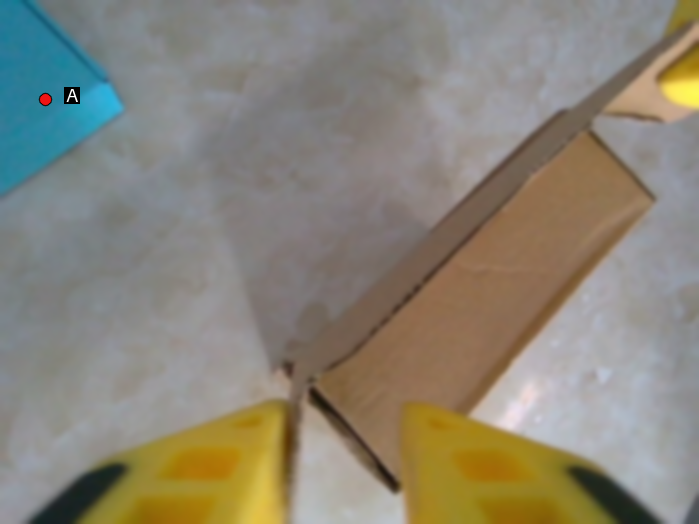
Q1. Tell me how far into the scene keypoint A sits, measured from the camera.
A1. 26.1 cm

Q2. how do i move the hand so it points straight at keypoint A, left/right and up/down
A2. left 18.5 cm, then up 5.0 cm

